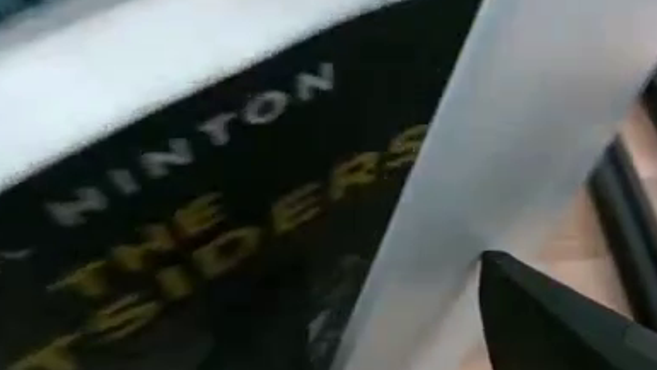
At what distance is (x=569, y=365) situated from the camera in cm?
6.9

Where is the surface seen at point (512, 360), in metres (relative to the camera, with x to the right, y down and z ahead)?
(0.029, 0.027, 0.085)

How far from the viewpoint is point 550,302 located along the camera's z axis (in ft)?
0.26

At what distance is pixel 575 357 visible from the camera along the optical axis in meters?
0.07

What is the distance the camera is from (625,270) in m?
0.26

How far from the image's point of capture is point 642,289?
251 millimetres

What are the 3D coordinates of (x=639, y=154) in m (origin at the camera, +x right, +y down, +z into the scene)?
(0.176, -0.017, 0.304)

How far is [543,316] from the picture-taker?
0.08m

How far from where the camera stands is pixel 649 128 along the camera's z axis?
31.3cm

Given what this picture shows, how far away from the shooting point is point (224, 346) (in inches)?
2.67

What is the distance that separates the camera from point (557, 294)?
0.08 meters
